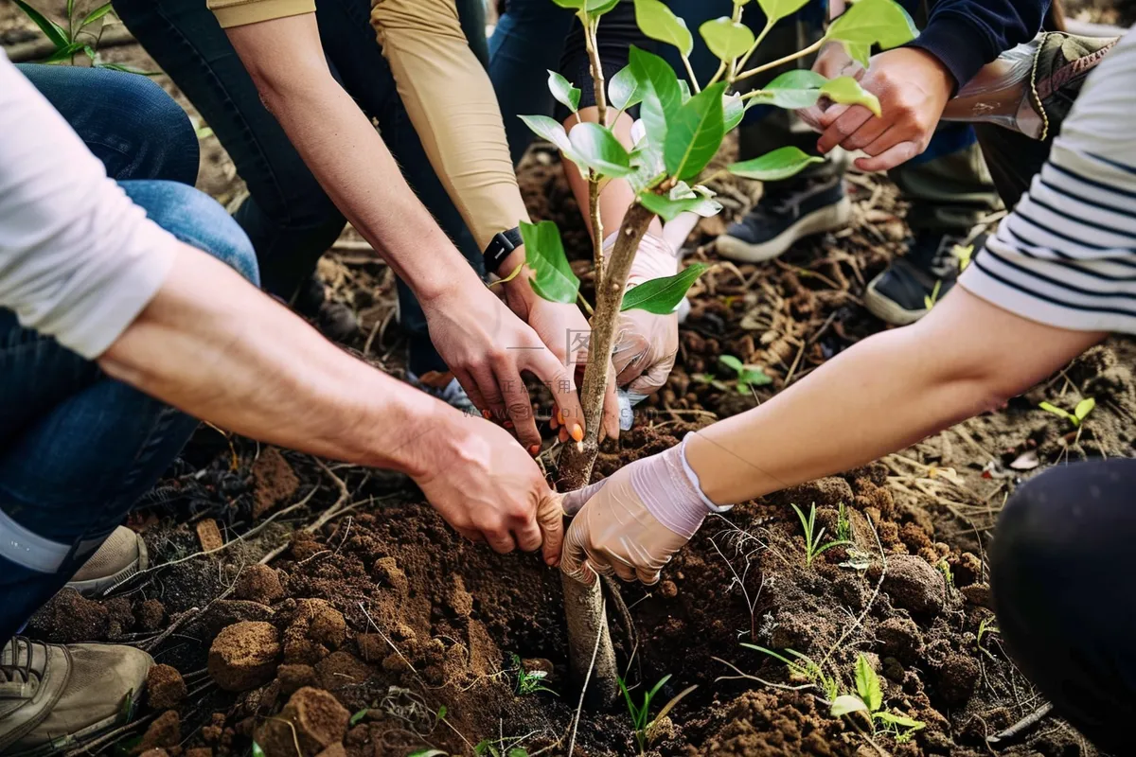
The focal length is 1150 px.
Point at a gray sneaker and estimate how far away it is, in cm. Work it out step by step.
Location: (112, 563)
Edge pixels: (76, 590), (141, 538)
Size in the image = √((141 - 76)² + (590 - 538)²) = 83 px
Actual size ≈ 7.6 cm
Distance = focal length × actual size / size in the image = 1150 × 7.6 / 83 = 105.3 cm
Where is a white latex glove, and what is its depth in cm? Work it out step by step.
Location: (634, 519)
Edge pixels: (560, 568), (698, 477)
Size in the image = √((698 - 560)² + (568 - 477)²) = 165 px
Actual size ≈ 12.9 cm
Distance = focal length × actual size / size in the image = 1150 × 12.9 / 165 = 89.9 cm
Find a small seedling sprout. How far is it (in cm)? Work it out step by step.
Location: (873, 705)
Edge pixels: (856, 688), (910, 739)
Size in the image = √((910 - 856)² + (739 - 688)²) = 74 px
Actual size ≈ 5.8 cm
Distance = focal length × actual size / size in the image = 1150 × 5.8 / 74 = 90.1 cm
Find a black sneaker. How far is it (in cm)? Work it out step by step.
Location: (786, 220)
Edge pixels: (718, 252), (844, 191)
Size in the image = √((844 - 718)² + (252 - 191)²) = 140 px
Actual size ≈ 18.4 cm
Distance = focal length × actual size / size in the image = 1150 × 18.4 / 140 = 151.1 cm
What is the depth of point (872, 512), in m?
1.076
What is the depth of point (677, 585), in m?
1.069
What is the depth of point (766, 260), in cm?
151.1
